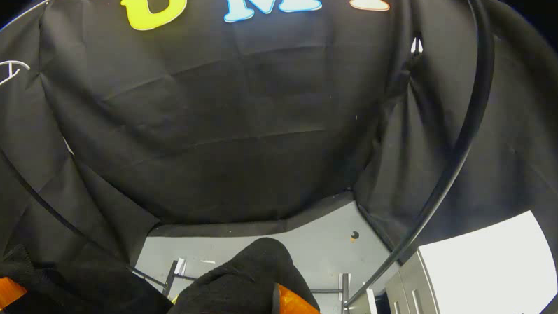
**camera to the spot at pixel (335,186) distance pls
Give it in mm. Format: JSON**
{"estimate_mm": 1172}

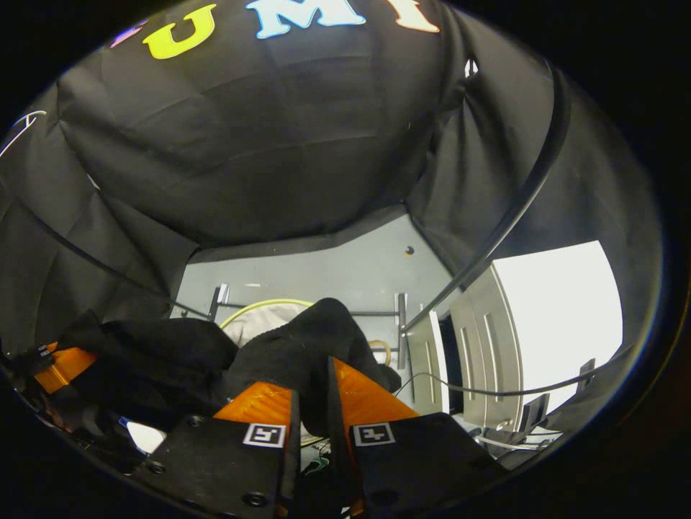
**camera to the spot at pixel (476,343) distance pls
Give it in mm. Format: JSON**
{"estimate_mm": 409}

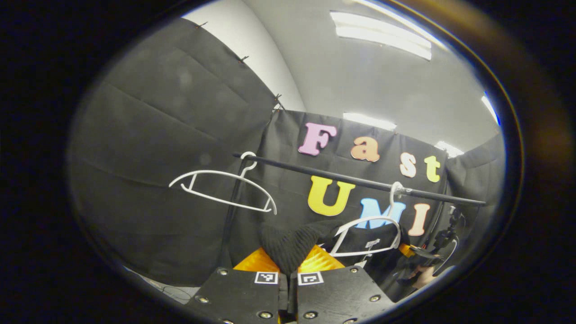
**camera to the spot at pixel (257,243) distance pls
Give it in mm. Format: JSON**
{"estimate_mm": 882}

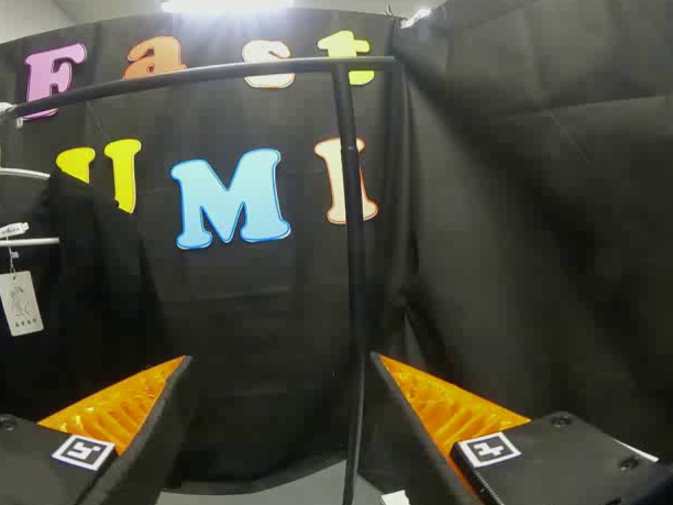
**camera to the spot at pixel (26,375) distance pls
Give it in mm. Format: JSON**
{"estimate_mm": 289}

